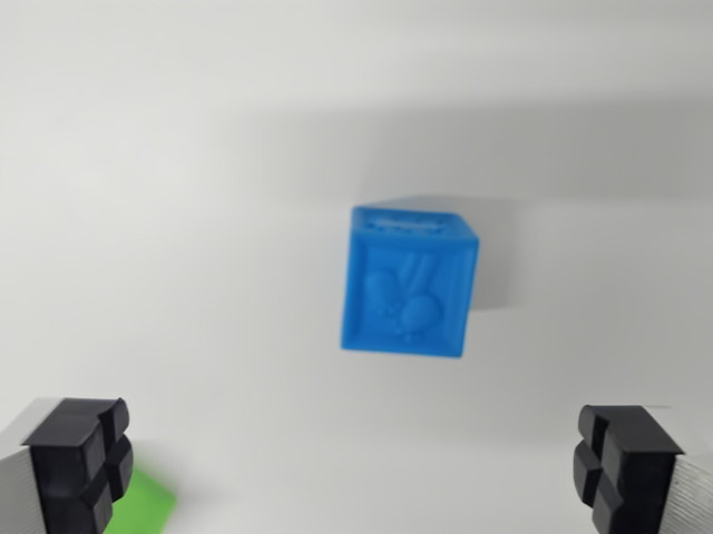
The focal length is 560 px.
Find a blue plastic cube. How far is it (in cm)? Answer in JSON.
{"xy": [412, 258], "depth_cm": 23.6}
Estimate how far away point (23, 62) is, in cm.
25.9
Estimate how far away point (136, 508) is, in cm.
29.9
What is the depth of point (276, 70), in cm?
26.2
